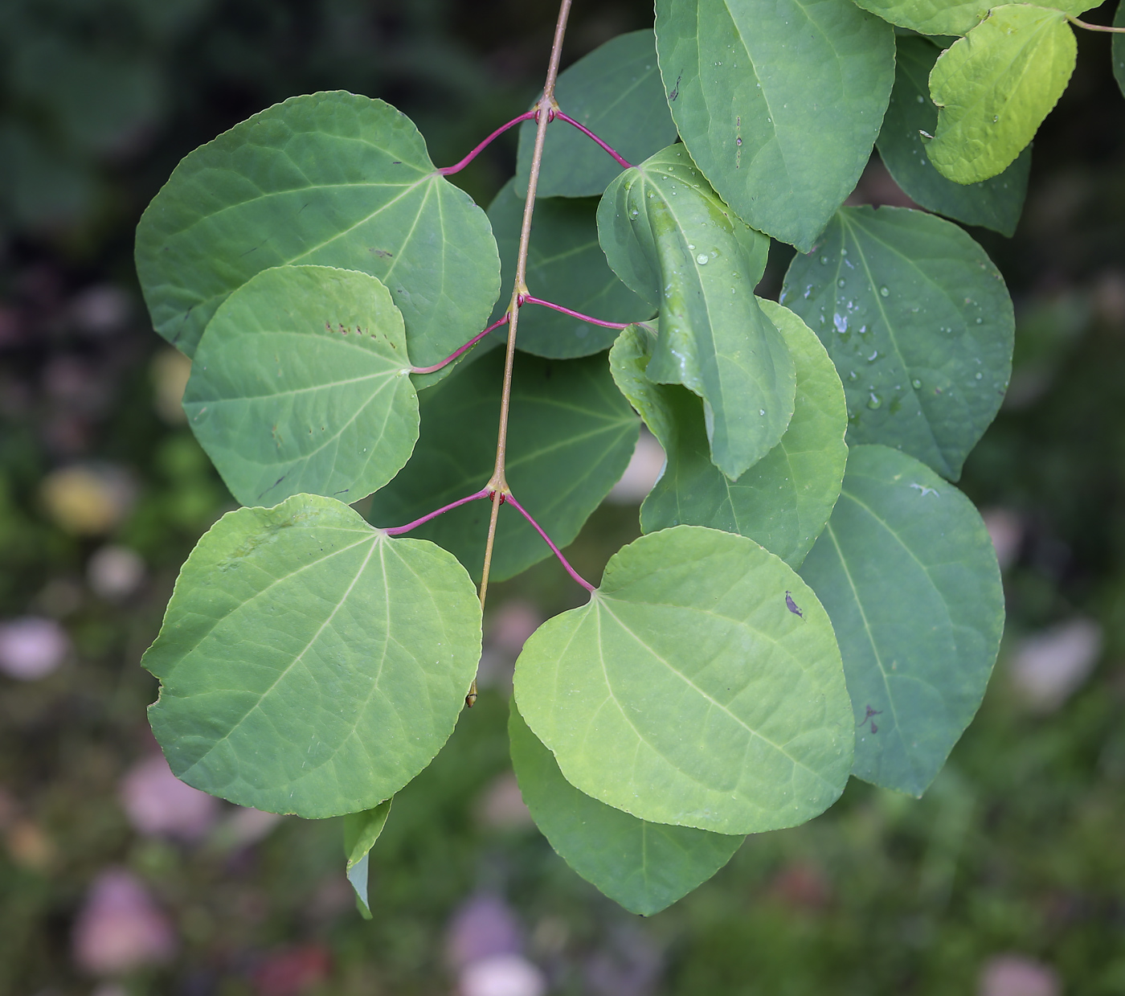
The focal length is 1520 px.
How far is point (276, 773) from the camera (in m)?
0.262
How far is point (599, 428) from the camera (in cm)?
32.1
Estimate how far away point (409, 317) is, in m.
0.288
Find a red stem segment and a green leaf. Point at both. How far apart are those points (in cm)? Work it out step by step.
Red stem segment: at (574, 314), depth ≈ 28.1 cm
Green leaf: at (318, 219), depth ≈ 28.9 cm
Gap in the image plane ≈ 5.2 cm
Depth gap = 28.9 - 28.1 = 0.8 cm
Distance = √(gap in the image plane² + depth gap²) = √(5.2² + 0.8²) = 5.3 cm
